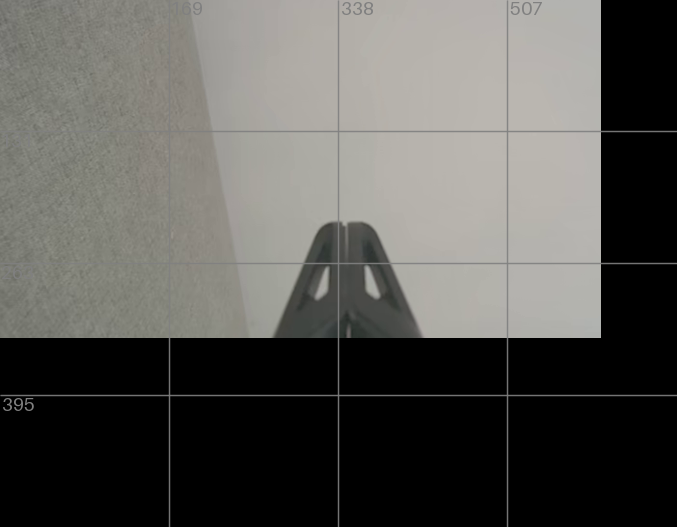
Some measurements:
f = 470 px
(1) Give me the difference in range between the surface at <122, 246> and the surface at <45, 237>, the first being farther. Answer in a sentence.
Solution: From the viewpoint, the surface at <122, 246> is farther than the surface at <45, 237> by approximately 58 mm.
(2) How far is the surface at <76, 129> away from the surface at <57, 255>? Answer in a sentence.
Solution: The distance separating the surface at <76, 129> and the surface at <57, 255> is roughly 58 mm.
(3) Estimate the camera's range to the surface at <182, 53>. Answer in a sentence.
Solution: The z-distance from the camera to the surface at <182, 53> is 364 mm.
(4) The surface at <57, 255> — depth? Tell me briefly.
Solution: The depth of the surface at <57, 255> is 215 mm.
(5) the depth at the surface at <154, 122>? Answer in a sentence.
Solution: Relative to the camera, the surface at <154, 122> sits at a depth of 307 mm.
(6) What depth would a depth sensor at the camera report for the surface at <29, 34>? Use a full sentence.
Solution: The distance between the camera and the surface at <29, 34> comes out to 202 mm.
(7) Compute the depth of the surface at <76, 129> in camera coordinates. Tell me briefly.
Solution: The surface at <76, 129> sits 230 mm from the camera.
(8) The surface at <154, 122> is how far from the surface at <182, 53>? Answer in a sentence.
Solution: The Euclidean distance from the surface at <182, 53> to the surface at <154, 122> measures 81 mm.
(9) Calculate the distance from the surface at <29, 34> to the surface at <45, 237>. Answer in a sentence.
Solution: The segment joining the surface at <29, 34> and the surface at <45, 237> has a length of 84 mm.
